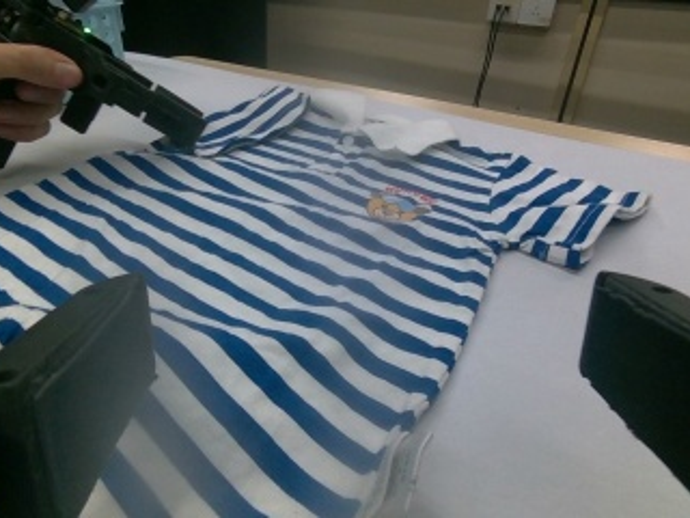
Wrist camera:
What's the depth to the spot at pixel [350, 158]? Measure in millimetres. Around 345 mm.
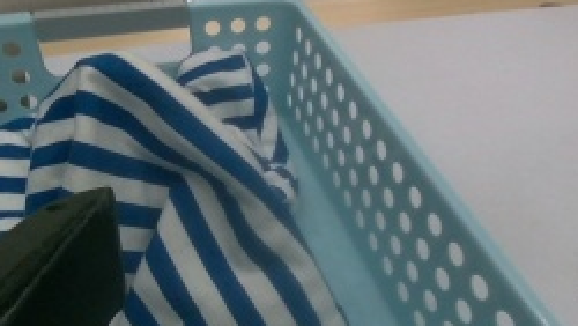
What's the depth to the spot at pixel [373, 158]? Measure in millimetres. Around 232 mm.
